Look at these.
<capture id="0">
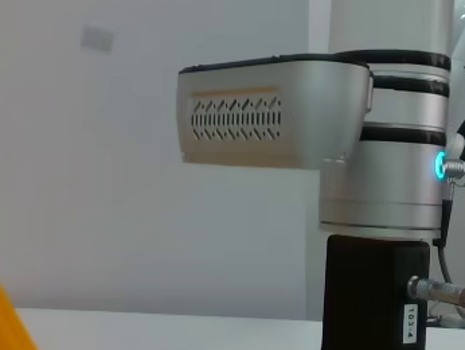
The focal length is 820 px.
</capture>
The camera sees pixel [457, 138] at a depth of 175.1 cm.
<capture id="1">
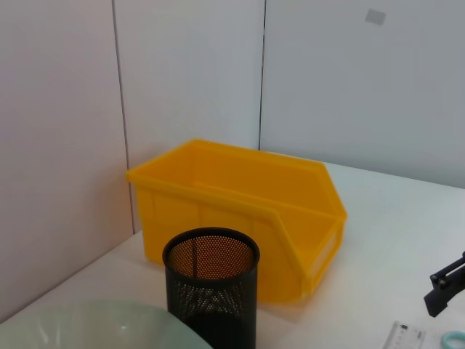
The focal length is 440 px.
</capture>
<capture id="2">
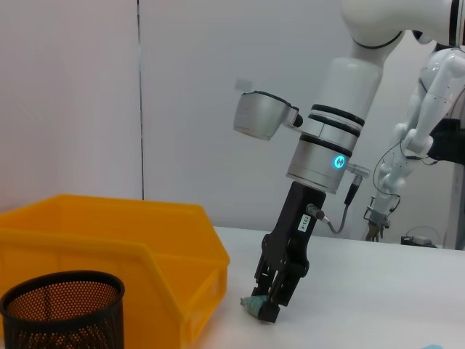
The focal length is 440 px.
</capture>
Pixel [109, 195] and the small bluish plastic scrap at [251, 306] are 36.5 cm apart.
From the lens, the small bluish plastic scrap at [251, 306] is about 48.4 cm away.
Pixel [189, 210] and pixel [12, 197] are 21.3 cm apart.
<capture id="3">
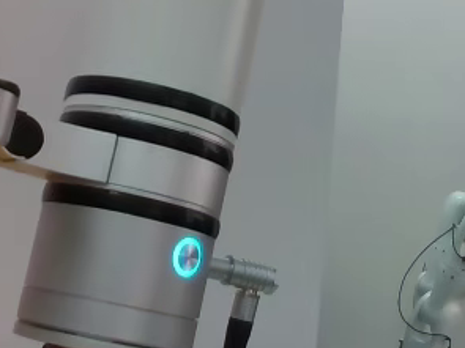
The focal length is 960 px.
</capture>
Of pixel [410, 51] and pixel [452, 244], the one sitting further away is pixel [410, 51].
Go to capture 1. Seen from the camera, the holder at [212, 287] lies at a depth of 34.1 cm.
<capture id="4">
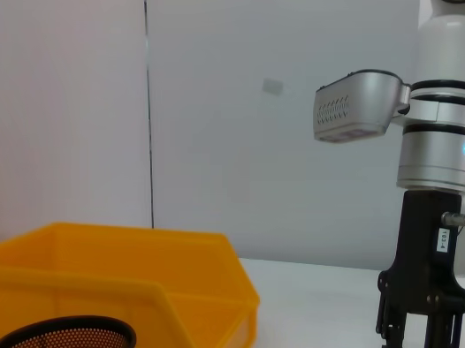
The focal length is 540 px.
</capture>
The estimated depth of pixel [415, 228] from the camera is 38.2 cm.
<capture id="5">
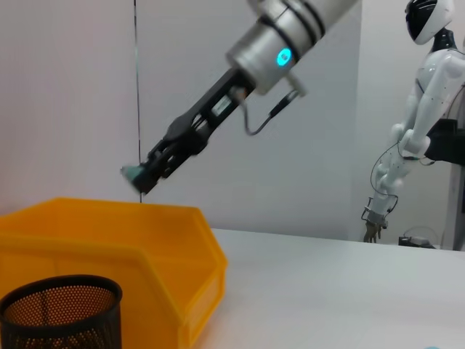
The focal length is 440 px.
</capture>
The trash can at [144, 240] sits 50.2 cm from the camera.
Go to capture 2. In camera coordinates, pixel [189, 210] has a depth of 48.8 cm.
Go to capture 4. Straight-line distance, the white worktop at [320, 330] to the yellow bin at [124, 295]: 26.5 cm.
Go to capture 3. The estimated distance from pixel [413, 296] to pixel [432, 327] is 24.0 cm.
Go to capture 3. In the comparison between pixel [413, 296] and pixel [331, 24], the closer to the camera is pixel [331, 24].
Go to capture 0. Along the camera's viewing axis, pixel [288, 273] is 79.7 cm out.
